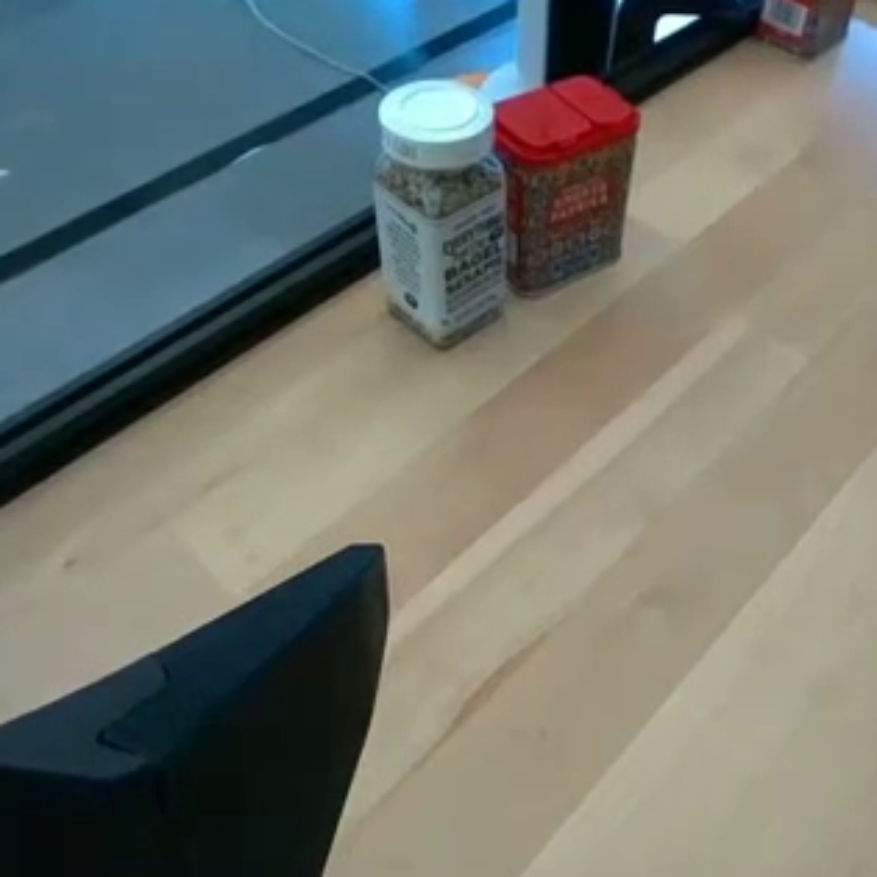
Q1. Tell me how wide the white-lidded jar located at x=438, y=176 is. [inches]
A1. 2.1 inches

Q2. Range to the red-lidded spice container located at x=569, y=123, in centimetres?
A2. 39.5 centimetres

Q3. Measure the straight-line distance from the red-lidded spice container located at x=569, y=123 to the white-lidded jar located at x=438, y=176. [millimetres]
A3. 75 millimetres

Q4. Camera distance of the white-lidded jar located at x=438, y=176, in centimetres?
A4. 35.3 centimetres

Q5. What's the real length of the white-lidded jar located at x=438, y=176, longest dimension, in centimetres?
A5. 11.1 centimetres

